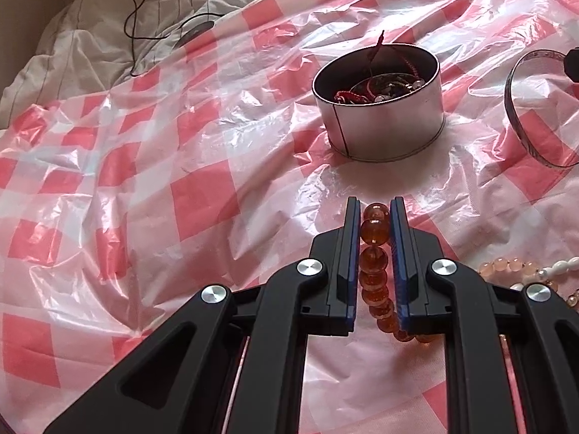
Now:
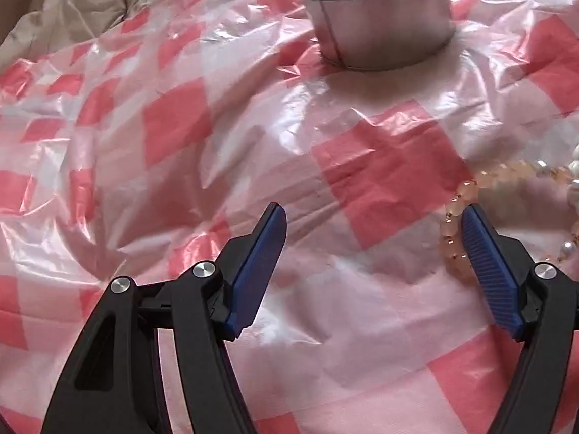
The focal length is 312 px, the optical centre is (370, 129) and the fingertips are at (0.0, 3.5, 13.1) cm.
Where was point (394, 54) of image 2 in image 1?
[394, 148]
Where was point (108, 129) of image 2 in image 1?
[133, 193]
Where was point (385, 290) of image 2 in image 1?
[391, 343]
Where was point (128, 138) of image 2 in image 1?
[159, 208]
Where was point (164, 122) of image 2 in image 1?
[194, 199]
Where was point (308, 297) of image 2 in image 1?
[330, 349]
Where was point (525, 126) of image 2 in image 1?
[499, 216]
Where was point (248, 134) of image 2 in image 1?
[273, 217]
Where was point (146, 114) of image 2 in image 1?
[175, 189]
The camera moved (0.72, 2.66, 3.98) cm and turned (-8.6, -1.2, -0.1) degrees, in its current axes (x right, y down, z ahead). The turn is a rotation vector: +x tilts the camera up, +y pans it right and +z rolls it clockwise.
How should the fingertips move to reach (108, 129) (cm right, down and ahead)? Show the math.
In image 1: (133, 193)
Lens distortion: too large to triangulate
Estimated depth ≈ 19.1 cm
Right of the camera ≈ -21.8 cm
Down from the camera ≈ 0.0 cm
Offset = (right, down, depth) − fingertips = (-21.8, 0.0, 19.1) − (0.0, 3.5, 13.1) = (-21.8, -3.5, 6.0) cm
Between the fingers? no
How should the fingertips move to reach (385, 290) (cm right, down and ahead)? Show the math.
In image 1: (391, 343)
Lens distortion: too large to triangulate
Estimated depth ≈ 11.3 cm
Right of the camera ≈ 0.6 cm
Down from the camera ≈ 6.5 cm
Offset = (right, down, depth) − fingertips = (0.6, 6.5, 11.3) − (0.0, 3.5, 13.1) = (0.6, 3.0, -1.8) cm
Between the fingers? no
